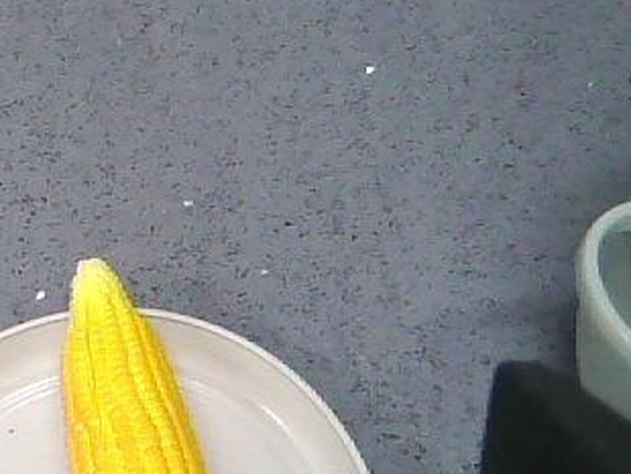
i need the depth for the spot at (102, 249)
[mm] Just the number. 456
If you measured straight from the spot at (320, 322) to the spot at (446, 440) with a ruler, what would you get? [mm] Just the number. 71
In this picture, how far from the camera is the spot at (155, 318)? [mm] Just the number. 408
